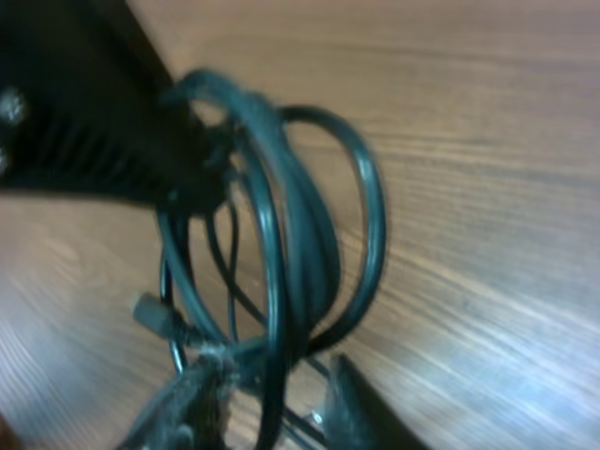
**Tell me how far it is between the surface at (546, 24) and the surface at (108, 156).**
17.0 in

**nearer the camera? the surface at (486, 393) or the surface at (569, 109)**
the surface at (486, 393)

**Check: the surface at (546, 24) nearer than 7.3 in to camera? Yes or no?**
no

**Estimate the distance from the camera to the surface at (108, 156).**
4.1 in

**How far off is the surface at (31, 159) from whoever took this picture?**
4.0 in

